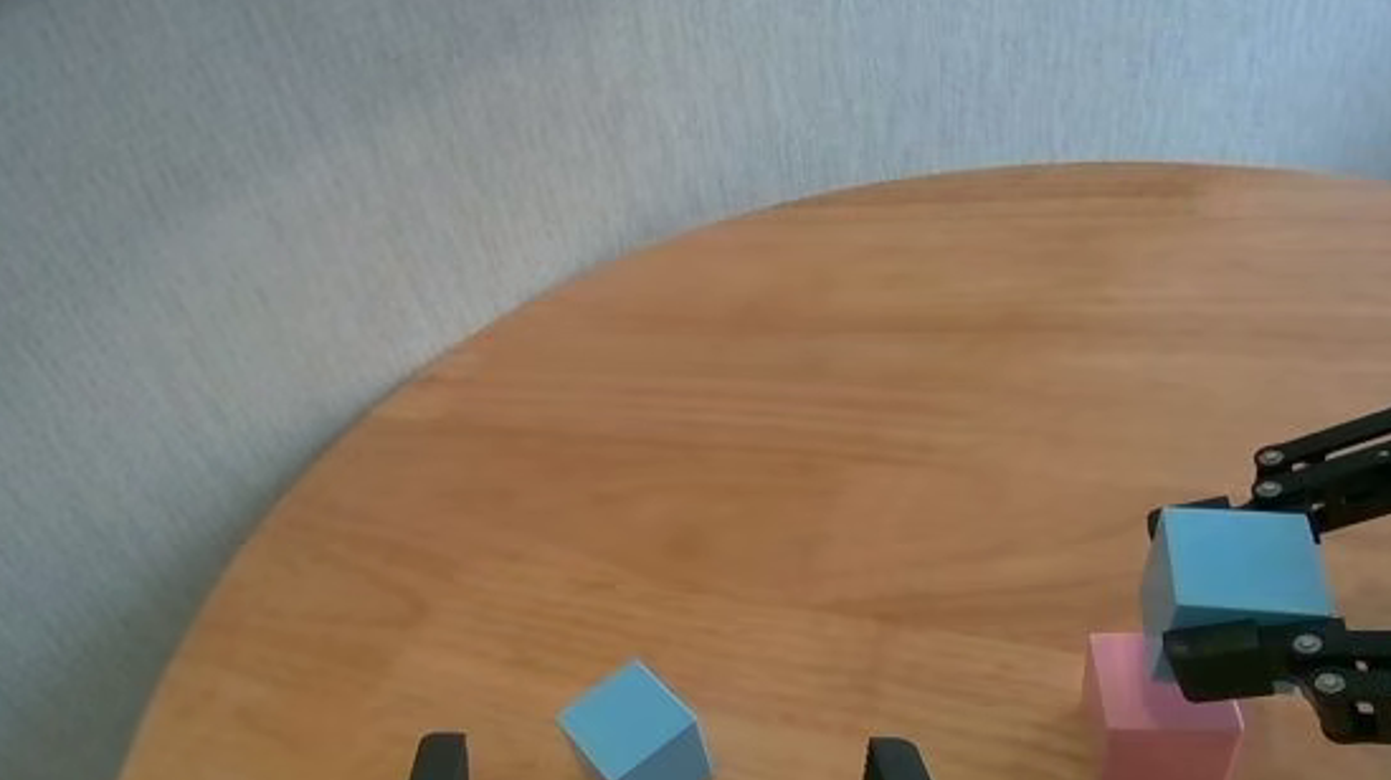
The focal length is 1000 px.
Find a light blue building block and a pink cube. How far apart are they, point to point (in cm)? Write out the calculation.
Light blue building block: pixel (634, 733), depth ≈ 27.8 cm
Pink cube: pixel (1164, 743), depth ≈ 24.4 cm
Offset in the image plane ≈ 13.0 cm
Depth offset = 27.8 - 24.4 = 3.4 cm
Distance = sqrt(offset in the image plane^2 + depth offset^2) = sqrt(13.0^2 + 3.4^2) = 13.4 cm
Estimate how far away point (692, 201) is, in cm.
57.1
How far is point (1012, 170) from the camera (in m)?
0.50
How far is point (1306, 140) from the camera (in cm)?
99.9
